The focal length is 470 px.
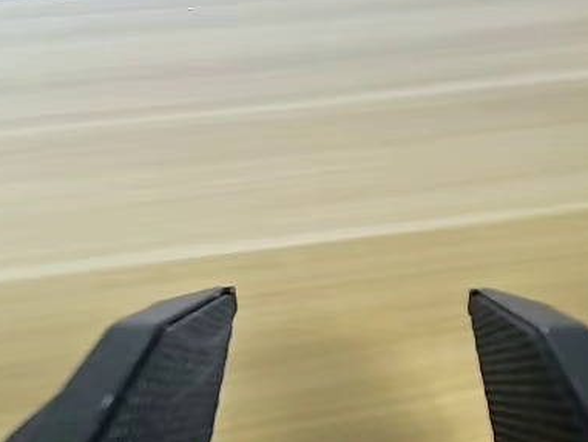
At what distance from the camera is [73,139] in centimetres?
26.8

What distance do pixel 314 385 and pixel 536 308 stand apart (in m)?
0.063

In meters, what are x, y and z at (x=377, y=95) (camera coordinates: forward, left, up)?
(0.273, -0.049, 0.073)

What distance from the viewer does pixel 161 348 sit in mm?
70

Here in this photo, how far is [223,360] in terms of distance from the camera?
3.77 inches

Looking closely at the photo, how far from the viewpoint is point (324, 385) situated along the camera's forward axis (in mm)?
120

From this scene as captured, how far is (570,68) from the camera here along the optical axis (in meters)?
0.280

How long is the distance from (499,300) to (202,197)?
0.492ft

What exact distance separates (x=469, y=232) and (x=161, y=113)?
19.5 centimetres

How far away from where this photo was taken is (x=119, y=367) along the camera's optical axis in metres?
0.065

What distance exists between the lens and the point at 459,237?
16.9 cm

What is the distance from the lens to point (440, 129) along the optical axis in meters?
0.236

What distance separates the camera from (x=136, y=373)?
64 mm

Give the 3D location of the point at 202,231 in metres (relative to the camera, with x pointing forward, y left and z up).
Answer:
(0.188, 0.035, -0.004)

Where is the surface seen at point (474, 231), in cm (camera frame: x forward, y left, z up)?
(17.0, -6.8, -0.4)
